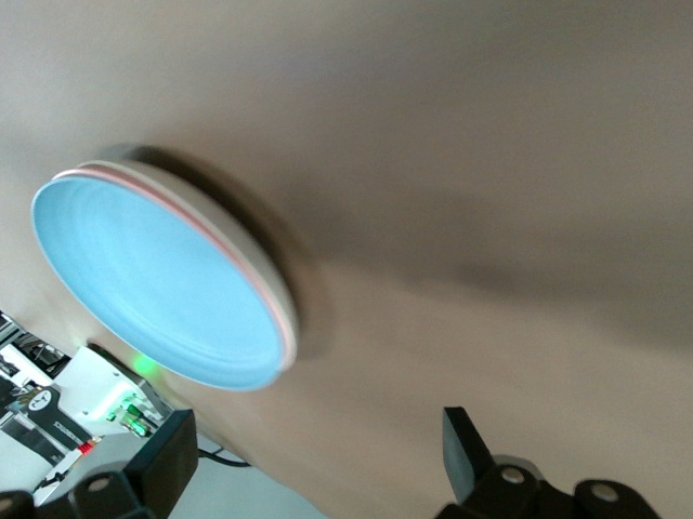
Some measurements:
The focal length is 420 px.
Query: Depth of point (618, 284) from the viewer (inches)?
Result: 6.4in
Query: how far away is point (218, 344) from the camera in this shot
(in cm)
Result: 38.1cm
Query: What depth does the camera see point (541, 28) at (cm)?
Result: 12.1cm
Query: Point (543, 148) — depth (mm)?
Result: 143mm
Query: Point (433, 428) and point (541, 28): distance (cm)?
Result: 27.9cm
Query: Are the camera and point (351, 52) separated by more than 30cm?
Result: no
